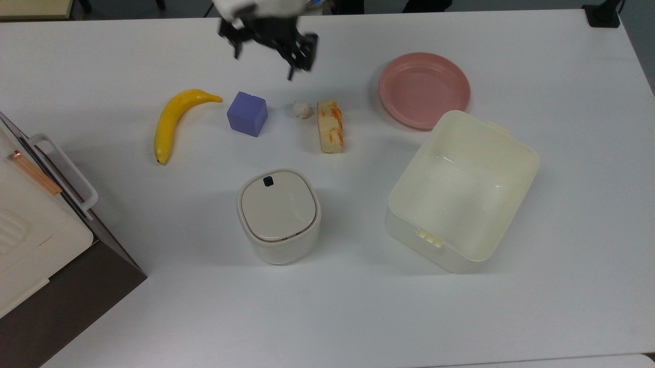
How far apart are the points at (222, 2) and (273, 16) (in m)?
0.08
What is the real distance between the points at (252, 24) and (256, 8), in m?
0.06
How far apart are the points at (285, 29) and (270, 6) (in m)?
0.06
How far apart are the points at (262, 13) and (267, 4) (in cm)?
3.3
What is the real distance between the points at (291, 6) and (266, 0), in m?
0.04
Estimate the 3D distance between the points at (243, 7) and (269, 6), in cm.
3.1
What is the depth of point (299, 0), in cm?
57.3
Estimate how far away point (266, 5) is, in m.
0.56
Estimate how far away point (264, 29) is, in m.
0.61
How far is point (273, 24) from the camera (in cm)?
60.4
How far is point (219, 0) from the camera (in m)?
0.54
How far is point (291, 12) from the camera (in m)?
0.59
